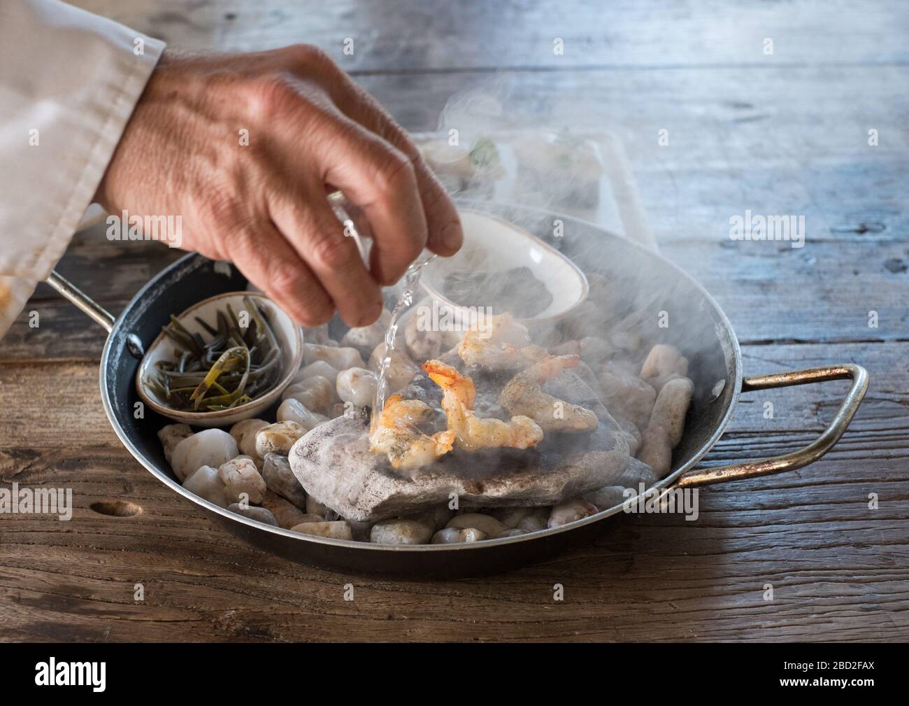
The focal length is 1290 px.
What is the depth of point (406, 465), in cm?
49.7
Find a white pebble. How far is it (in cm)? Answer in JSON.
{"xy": [203, 451], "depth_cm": 54.4}
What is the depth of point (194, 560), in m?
0.526
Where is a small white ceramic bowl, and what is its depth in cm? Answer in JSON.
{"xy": [507, 256], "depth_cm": 63.5}
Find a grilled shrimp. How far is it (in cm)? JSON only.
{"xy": [475, 424], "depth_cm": 49.7}
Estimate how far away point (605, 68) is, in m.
0.902
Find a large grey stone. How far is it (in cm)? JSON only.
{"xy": [455, 471], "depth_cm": 50.0}
